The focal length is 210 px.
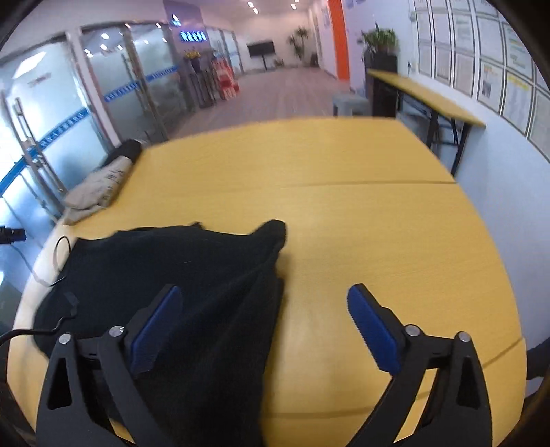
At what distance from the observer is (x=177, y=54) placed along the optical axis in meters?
2.857

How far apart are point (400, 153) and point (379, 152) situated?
6.2 centimetres

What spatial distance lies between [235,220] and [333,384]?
0.310 meters

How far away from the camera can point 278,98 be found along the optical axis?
343.1 centimetres

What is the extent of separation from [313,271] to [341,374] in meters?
0.148

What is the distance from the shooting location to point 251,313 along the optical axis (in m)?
0.226

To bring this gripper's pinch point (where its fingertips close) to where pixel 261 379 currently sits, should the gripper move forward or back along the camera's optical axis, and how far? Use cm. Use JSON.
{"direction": "forward", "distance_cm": 5.9}

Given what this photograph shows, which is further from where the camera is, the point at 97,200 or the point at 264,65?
the point at 264,65

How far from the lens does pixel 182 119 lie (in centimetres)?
346.2

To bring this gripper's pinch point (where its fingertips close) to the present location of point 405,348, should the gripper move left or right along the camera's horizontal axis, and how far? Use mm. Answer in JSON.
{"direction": "right", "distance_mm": 53}

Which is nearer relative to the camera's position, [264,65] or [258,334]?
[258,334]

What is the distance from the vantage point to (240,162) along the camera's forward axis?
0.520 metres

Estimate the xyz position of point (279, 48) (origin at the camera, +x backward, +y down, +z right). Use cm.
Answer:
(-489.7, -558.6, 51.8)

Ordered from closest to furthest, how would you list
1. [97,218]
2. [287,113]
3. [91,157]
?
[97,218] → [91,157] → [287,113]

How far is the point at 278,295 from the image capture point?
266 mm

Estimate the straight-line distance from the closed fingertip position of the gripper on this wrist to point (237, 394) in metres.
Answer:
0.145

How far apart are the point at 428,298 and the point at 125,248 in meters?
0.506

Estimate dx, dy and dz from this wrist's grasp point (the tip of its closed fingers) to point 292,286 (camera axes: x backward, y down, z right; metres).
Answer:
(-0.149, 0.048, 0.038)

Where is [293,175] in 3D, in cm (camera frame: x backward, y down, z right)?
(-44.2, -10.9, 6.4)

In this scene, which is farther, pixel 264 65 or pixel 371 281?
pixel 264 65

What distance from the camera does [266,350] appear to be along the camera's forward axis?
21.4 centimetres

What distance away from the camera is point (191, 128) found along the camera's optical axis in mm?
3206

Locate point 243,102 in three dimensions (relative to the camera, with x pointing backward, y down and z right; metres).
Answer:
(-3.622, -2.409, -0.394)

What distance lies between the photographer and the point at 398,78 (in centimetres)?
129.7

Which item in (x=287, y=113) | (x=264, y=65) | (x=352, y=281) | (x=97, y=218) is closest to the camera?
(x=352, y=281)

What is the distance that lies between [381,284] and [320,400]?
17.0cm

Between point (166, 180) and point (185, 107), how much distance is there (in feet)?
12.866
